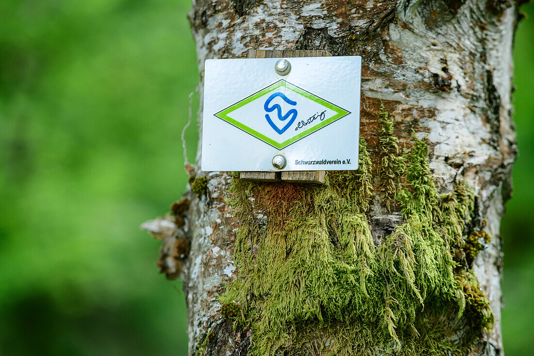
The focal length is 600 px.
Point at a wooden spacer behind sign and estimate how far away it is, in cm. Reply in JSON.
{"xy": [288, 174], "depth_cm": 45.6}
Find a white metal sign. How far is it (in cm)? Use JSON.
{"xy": [281, 113], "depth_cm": 45.9}
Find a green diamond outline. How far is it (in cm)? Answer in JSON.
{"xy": [294, 138], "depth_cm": 45.8}
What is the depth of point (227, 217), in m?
0.49
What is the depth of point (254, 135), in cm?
46.2
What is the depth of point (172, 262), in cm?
61.6
